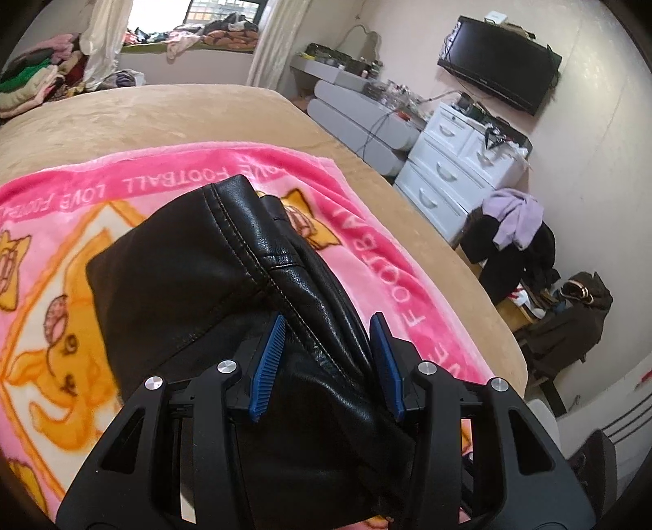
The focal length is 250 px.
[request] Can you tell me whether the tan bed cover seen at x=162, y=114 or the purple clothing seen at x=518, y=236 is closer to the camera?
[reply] The tan bed cover.
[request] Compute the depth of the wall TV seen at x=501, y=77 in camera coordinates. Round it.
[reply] 91cm.
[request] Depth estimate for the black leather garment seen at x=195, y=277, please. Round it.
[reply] 12cm.
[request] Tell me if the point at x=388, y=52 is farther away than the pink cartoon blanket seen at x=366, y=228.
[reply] Yes.
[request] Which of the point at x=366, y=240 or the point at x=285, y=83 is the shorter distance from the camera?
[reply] The point at x=366, y=240.
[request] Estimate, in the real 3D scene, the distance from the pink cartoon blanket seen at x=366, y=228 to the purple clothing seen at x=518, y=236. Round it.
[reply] 89cm.
